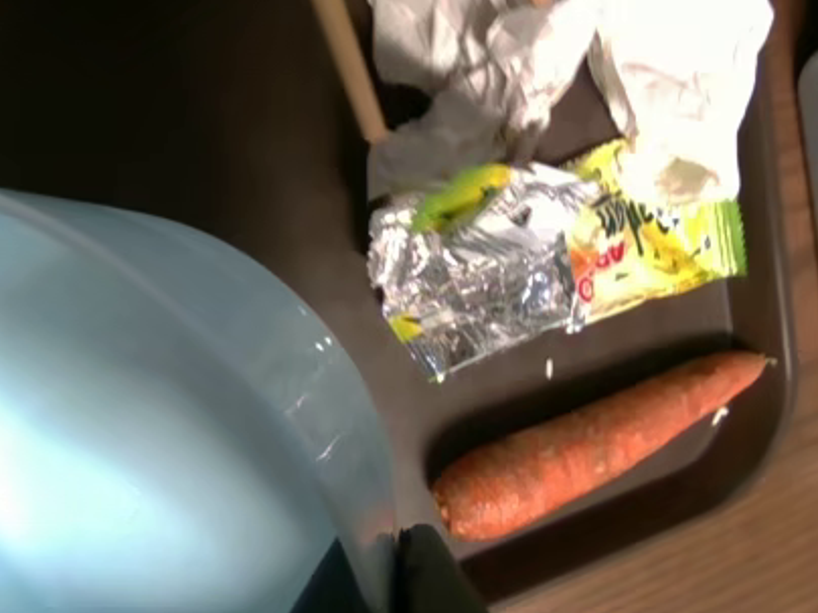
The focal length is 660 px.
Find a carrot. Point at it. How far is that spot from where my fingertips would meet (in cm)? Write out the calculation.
Where the fingertips would meet: pixel (374, 558), depth ≈ 9.5 cm
Carrot: pixel (531, 472), depth ≈ 19.9 cm
Ahead = object depth − fingertip depth = 19.9 − 9.5 = 10.4 cm
Right of the fingertips ≈ 4.6 cm
Down from the fingertips ≈ 1.1 cm
Straight-line distance = √(ahead² + right² + down²) = √(10.4² + 4.6² + 1.1²) = 11.4 cm
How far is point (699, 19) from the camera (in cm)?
18.4
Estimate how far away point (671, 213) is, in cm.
22.3
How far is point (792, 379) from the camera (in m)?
0.236
